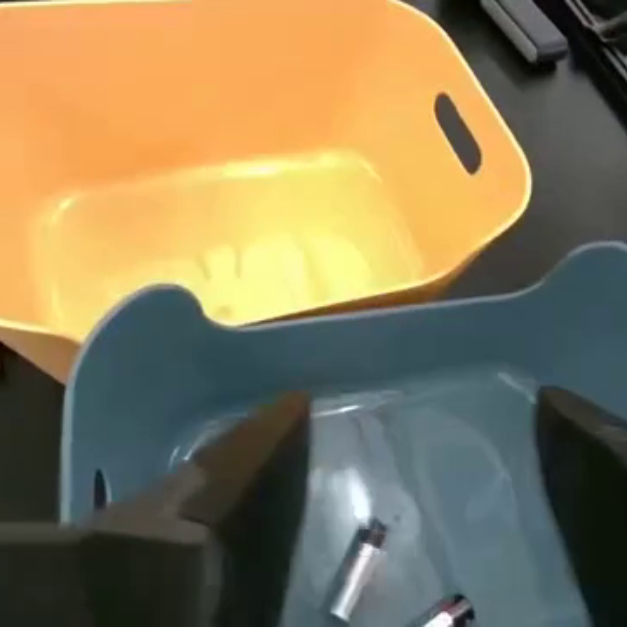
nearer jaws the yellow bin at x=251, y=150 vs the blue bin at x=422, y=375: The blue bin.
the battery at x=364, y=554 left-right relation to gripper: Left.
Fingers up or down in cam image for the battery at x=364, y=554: Down.
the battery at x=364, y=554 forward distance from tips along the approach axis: 0.136m.
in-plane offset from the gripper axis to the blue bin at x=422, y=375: 0.025m right and 0.101m down.
